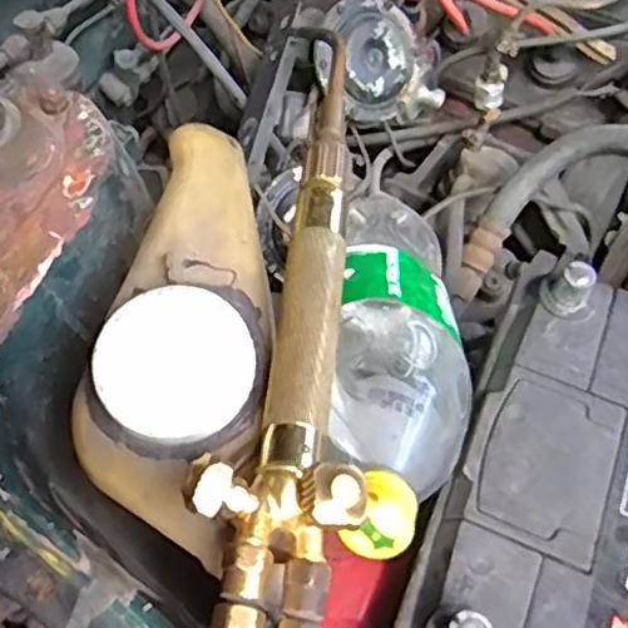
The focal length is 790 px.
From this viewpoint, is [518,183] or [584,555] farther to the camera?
[518,183]

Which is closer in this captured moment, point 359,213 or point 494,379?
point 494,379

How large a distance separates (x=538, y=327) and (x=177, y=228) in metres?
0.195

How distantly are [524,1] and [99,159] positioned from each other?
38.6 cm

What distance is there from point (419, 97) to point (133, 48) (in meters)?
0.288

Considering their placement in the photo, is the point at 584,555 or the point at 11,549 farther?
the point at 584,555

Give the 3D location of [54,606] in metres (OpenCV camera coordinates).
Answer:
(-0.101, 0.112, 0.301)

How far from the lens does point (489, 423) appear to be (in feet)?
1.290

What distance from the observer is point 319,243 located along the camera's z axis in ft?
1.216

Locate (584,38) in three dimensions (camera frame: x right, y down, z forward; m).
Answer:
(0.224, -0.231, 0.671)

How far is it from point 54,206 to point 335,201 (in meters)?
0.145

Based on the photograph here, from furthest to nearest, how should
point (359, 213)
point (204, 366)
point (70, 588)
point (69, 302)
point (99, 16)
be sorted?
point (99, 16) > point (359, 213) > point (69, 302) > point (204, 366) > point (70, 588)

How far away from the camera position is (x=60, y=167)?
1.365ft

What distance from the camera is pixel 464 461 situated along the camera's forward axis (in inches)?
15.05

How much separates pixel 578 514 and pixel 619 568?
0.027 metres

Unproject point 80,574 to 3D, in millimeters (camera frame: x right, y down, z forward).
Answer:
(-91, 101, 304)

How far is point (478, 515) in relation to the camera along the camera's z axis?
0.368m

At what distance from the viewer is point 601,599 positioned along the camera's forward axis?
0.353 m

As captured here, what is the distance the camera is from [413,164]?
0.753 metres

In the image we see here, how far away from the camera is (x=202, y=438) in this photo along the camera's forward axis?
339 millimetres

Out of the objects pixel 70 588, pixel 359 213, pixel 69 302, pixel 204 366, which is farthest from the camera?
pixel 359 213

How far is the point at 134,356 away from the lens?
34.5cm

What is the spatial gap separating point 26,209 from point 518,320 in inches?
10.49
